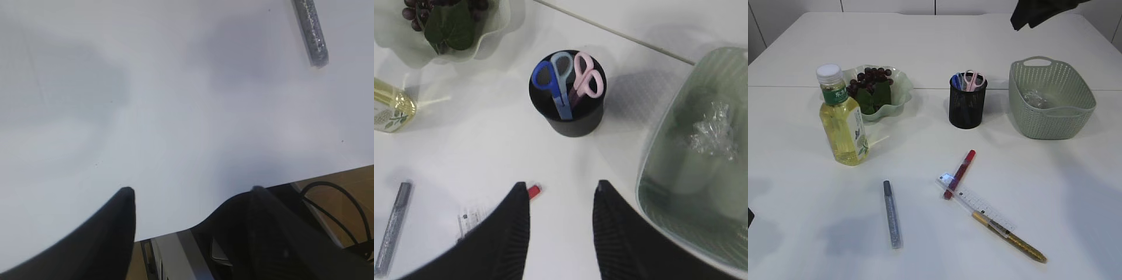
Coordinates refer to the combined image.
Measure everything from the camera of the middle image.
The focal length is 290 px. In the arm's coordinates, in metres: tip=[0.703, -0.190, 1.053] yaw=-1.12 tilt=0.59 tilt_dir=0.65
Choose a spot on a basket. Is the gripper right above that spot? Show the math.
Basket: pixel (654, 175)
Where the gripper would land: (582, 177)
Error right in the image: about 0.092 m
Error up in the image: about 0.002 m
Image right, in the arm's axes = (cos(yaw), sin(yaw)) = (cos(-1.12), sin(-1.12)) = (0.436, -0.900)
Image up, in the arm's axes = (-sin(yaw), cos(yaw)) = (0.900, 0.436)
Move = error right * image right + error up * image up = 0.092 * (0.436, -0.900) + 0.002 * (0.900, 0.436) = (0.042, -0.082) m
Target = tip + move = (0.703, -0.190) + (0.042, -0.082) = (0.745, -0.272) m
Distance to move = sqrt(0.042^2 + (-0.082)^2) = 0.092 m
Lined up (within 0.02 m)? 0.092 >= 0.02, so no
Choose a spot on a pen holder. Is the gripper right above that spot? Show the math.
Pen holder: pixel (576, 127)
Where the gripper would land: (582, 177)
Error right in the image: about -0.003 m
Error up in the image: about 0.057 m
Image right, in the arm's axes = (cos(yaw), sin(yaw)) = (cos(-1.12), sin(-1.12)) = (0.436, -0.900)
Image up, in the arm's axes = (-sin(yaw), cos(yaw)) = (0.900, 0.436)
Move = error right * image right + error up * image up = -0.003 * (0.436, -0.900) + 0.057 * (0.900, 0.436) = (0.050, 0.028) m
Target = tip + move = (0.703, -0.190) + (0.050, 0.028) = (0.753, -0.162) m
Distance to move = sqrt(0.050^2 + 0.028^2) = 0.057 m
Lined up (within 0.02 m)? 0.057 >= 0.02, so no
